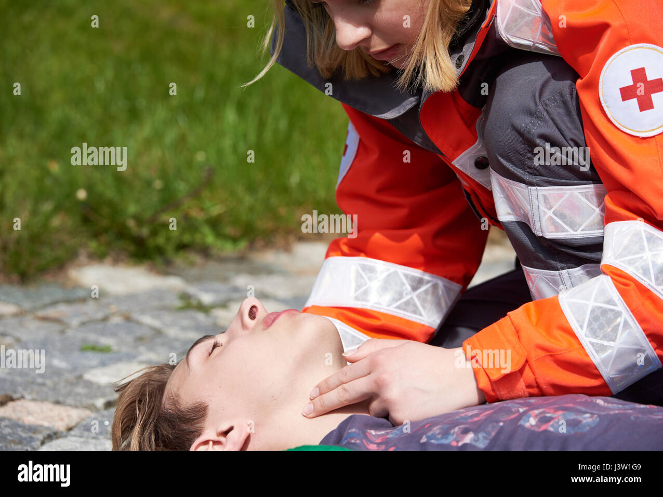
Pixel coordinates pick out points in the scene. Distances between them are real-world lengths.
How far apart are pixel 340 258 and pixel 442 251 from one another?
0.30m

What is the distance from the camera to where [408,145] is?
207cm

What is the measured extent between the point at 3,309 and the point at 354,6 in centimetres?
217

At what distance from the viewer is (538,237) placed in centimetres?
170

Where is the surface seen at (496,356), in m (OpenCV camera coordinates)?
(0.35, 0.22, 1.53)

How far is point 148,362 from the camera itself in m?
2.66

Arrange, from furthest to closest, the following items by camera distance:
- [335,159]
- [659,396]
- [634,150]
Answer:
[335,159], [659,396], [634,150]

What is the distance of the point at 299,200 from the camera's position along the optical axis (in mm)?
4125

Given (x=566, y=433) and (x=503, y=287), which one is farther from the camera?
(x=503, y=287)

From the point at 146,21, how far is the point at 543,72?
5.30 m

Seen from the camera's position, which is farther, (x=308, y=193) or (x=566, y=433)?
(x=308, y=193)

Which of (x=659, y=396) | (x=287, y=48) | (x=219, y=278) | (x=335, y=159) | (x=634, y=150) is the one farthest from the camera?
(x=335, y=159)

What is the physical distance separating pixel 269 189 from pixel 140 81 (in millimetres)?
1508

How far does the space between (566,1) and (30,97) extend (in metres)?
3.98

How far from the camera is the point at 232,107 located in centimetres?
470

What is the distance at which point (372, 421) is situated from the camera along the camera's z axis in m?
1.68

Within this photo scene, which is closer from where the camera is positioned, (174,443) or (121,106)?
(174,443)

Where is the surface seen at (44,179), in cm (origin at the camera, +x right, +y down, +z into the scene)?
(-150, -36, 382)

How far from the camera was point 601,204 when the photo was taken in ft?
5.21

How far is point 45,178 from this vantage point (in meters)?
3.83

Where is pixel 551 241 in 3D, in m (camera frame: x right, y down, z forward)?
(0.50, -0.02, 1.66)

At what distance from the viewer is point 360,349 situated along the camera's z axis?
1.73 meters

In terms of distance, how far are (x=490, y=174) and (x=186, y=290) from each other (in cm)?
203
